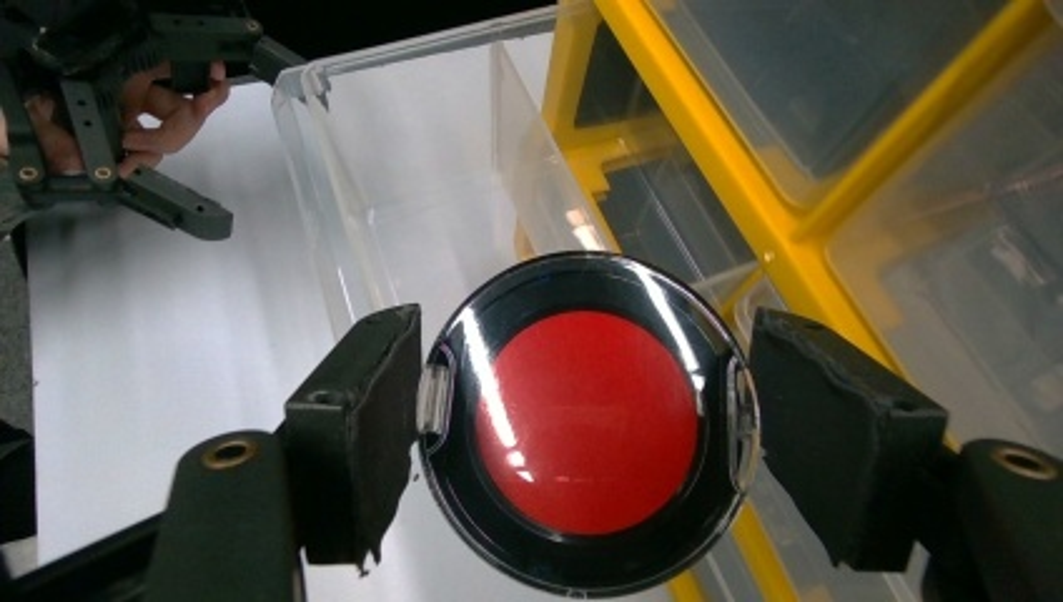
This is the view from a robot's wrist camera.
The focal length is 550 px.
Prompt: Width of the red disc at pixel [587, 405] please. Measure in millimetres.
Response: 33 millimetres

